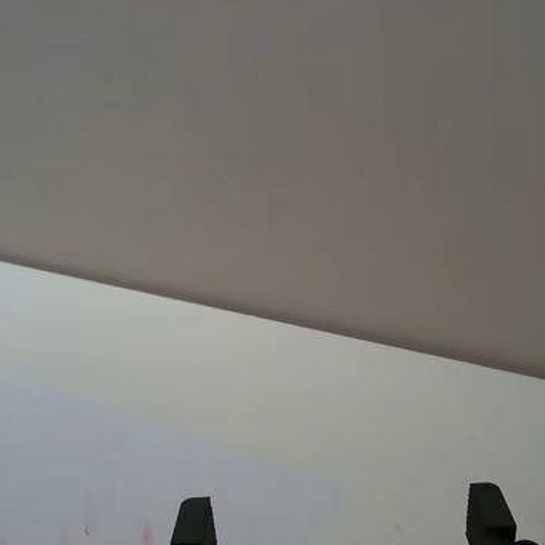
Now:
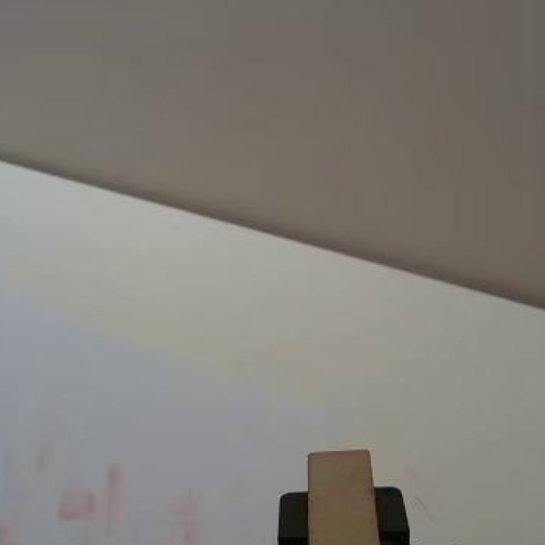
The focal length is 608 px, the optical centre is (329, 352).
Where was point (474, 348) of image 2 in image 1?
[440, 409]
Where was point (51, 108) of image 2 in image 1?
[68, 219]
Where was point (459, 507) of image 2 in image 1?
[432, 543]
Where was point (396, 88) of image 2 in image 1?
[362, 195]
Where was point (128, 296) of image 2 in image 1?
[147, 381]
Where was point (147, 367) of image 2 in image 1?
[168, 441]
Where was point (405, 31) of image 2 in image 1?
[366, 151]
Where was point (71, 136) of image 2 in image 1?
[86, 241]
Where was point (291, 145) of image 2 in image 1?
[277, 243]
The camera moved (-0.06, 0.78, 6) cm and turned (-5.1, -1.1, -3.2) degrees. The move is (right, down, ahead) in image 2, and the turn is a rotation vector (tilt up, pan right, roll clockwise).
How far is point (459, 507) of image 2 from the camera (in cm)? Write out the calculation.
Match in image 1: (432, 543)
Lens distortion: small
Without the rotation = (432, 543) rotated by (5.1, 1.1, 3.2) degrees = (432, 491)
Disparity in x = 432 − 459 = -27 px
Pixels from centre = 432 − 329 = 103 px
Depth = (focal length × move right − pixels from centre × move ahead) / disparity = (608 × (-0.06) − 103 × 6) / (-27) = (-36.48 − 618) / (-27) = -654.48 / (-27) = 24.2 cm
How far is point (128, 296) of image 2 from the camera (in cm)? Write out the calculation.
Match in image 1: (147, 381)
Lens distortion: small
Without the rotation = (147, 381) rotated by (5.1, 1.1, 3.2) degrees = (160, 317)
Disparity in x = 160 − 128 = 32 px
Pixels from centre = 160 − 329 = -169 px
Depth = (focal length × move right − pixels from centre × move ahead) / disparity = (608 × (-0.06) − (-169) × 6) / 32 = (-36.48 − (-1014)) / 32 = 977.52 / 32 = 30.5 cm
